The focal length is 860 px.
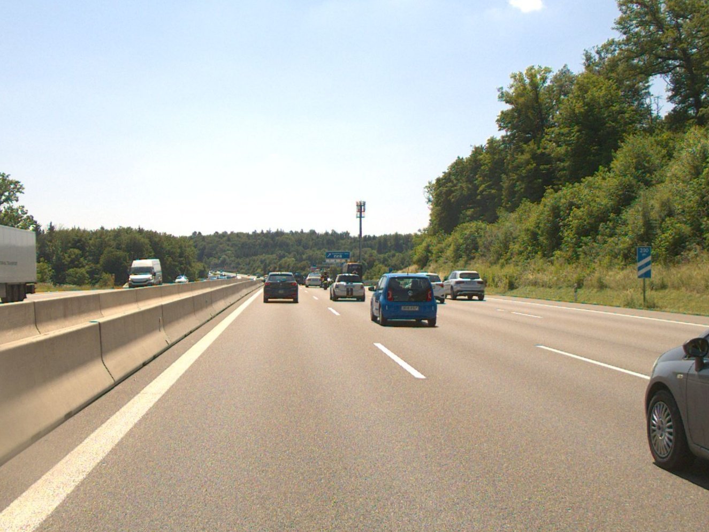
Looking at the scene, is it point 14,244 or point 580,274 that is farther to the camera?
point 580,274

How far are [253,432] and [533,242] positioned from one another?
68.9 metres

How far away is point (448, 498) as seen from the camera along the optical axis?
19.5 ft

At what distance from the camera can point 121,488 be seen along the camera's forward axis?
19.9 ft

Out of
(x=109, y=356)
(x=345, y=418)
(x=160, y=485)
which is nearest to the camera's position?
(x=160, y=485)

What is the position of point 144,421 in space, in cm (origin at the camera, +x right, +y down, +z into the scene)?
(-215, 152, 874)

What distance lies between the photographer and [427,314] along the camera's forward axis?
923 inches

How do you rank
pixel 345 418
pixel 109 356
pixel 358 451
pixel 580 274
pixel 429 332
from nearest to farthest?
1. pixel 358 451
2. pixel 345 418
3. pixel 109 356
4. pixel 429 332
5. pixel 580 274

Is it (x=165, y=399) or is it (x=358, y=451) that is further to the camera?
(x=165, y=399)

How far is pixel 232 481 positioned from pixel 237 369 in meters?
7.15

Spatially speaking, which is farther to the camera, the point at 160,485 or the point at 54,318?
the point at 54,318

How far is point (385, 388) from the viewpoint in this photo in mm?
11475

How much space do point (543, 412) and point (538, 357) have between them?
6387 mm

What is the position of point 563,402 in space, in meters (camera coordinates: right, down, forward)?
(2.48, 1.55, 10.48)

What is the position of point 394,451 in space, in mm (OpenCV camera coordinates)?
(338, 1513, 7429)

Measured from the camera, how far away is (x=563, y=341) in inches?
780

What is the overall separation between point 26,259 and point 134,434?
43.9m

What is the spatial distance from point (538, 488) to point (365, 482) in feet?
4.03

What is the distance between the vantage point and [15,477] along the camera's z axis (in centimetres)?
625

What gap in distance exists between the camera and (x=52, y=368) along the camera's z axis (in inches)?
338

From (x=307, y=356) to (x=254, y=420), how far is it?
6.73 meters

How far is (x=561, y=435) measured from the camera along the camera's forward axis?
27.4 ft

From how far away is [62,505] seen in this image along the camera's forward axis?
5.53 meters
